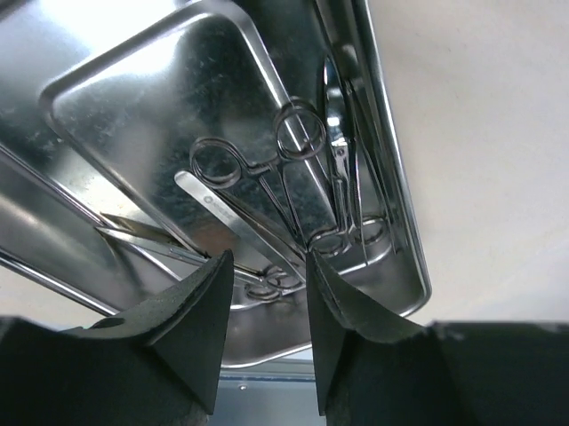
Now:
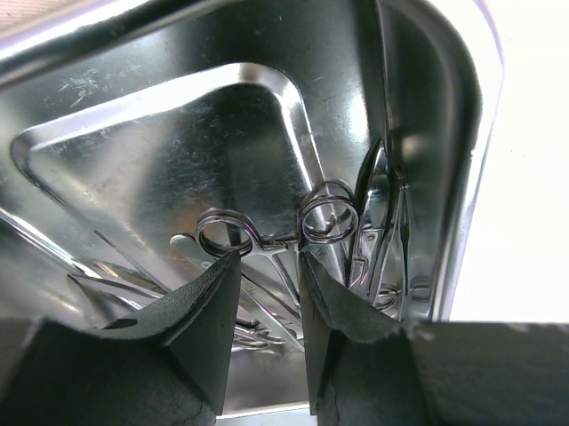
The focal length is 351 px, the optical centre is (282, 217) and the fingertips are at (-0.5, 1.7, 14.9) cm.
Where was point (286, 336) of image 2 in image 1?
[296, 283]
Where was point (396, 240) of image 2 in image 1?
[362, 152]
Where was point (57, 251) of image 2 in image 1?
[82, 204]
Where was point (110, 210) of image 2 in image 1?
[121, 155]
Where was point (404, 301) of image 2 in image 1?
[391, 229]
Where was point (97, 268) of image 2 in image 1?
[118, 219]
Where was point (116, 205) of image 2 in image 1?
[125, 148]
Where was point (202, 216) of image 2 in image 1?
[195, 147]
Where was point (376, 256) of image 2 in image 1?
[350, 172]
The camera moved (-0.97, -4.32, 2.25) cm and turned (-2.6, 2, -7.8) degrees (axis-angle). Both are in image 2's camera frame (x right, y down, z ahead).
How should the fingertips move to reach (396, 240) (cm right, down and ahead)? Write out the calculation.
Same point in image 1: (362, 152)
Lens distortion: small
Without the rotation = (362, 152) rotated by (2.6, -2, 7.8) degrees = (359, 147)
Parallax in y = 147 − 240 = -93 px
Pixels from centre = 147 − 217 = -70 px
Depth = (focal length × move down − pixels from centre × move ahead) ÷ parallax = (351 × (-4.32) − (-70) × 2.25) ÷ (-93) = (-1516.32 − (-157.5)) ÷ (-93) = -1358.82 ÷ (-93) = 14.6 cm
Right of the camera = (x − centre x) × depth ÷ focal length = (396 − 282) × 14.6 ÷ 351 = 4.7 cm
Down from the camera = (y − centre y) × depth ÷ focal length = (240 − 217) × 14.6 ÷ 351 = 1.0 cm
Offset = (right, down, depth) − fingertips = (4.7, 1.0, 14.6) − (-0.5, 1.7, 14.9) = (5.2, -0.7, -0.3) cm
Between the fingers? no
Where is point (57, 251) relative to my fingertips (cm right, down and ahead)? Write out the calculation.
Same point in image 1: (82, 204)
Lens distortion: small
Without the rotation = (82, 204) rotated by (2.6, -2, 7.8) degrees = (69, 159)
Parallax in y = 159 − 251 = -92 px
Pixels from centre = 159 − 217 = -58 px
Depth = (focal length × move down − pixels from centre × move ahead) ÷ parallax = (351 × (-4.32) − (-58) × 2.25) ÷ (-92) = (-1516.32 − (-130.5)) ÷ (-92) = -1385.82 ÷ (-92) = 15.1 cm
Right of the camera = (x − centre x) × depth ÷ focal length = (57 − 282) × 15.1 ÷ 351 = -9.7 cm
Down from the camera = (y − centre y) × depth ÷ focal length = (251 − 217) × 15.1 ÷ 351 = 1.5 cm
Offset = (right, down, depth) − fingertips = (-9.7, 1.5, 15.1) − (-0.5, 1.7, 14.9) = (-9.2, -0.2, 0.2) cm
Between the fingers? no
